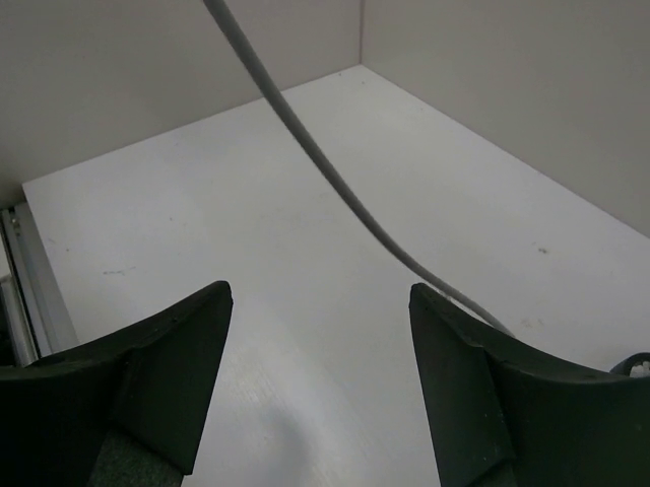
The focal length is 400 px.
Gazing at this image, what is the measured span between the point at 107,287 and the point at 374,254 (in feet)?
1.134

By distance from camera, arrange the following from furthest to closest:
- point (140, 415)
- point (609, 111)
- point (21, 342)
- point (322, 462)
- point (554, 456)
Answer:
point (609, 111), point (21, 342), point (322, 462), point (140, 415), point (554, 456)

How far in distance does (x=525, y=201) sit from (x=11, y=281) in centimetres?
72.6

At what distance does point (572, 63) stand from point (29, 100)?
0.763 meters

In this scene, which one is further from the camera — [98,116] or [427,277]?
[98,116]

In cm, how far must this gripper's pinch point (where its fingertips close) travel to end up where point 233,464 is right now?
30.6

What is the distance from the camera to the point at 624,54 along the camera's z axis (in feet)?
1.588

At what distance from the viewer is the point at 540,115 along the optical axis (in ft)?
1.997

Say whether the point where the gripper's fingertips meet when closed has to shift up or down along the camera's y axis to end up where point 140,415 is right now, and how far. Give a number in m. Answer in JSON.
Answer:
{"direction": "down", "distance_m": 0.018}

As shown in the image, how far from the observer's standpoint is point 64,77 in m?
0.575

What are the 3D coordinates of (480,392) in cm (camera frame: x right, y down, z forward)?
(2.9, 3.0, 7.9)

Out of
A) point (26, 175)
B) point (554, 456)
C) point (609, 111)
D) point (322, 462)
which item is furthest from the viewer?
point (26, 175)

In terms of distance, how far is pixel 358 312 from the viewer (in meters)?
0.481

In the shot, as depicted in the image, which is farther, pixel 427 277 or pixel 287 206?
pixel 287 206

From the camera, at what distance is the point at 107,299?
488 mm

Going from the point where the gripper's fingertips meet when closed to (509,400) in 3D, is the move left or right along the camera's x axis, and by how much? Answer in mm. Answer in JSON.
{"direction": "right", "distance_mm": 35}

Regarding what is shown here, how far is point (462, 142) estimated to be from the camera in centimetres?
70.9

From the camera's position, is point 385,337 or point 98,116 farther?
point 98,116

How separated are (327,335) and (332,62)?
0.636 metres

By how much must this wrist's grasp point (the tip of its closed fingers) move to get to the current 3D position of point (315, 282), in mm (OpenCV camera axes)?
(-18, 34, 360)

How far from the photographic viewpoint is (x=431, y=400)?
4.73 inches

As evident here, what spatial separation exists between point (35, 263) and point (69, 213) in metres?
0.087

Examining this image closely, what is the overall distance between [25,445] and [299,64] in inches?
33.43

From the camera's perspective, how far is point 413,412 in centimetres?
40.4

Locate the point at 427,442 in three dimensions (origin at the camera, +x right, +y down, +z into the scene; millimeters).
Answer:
(91, 197, 385)

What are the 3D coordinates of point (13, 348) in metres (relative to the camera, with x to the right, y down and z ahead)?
(-0.360, 0.121, 0.443)

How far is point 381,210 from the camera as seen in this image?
0.595 metres
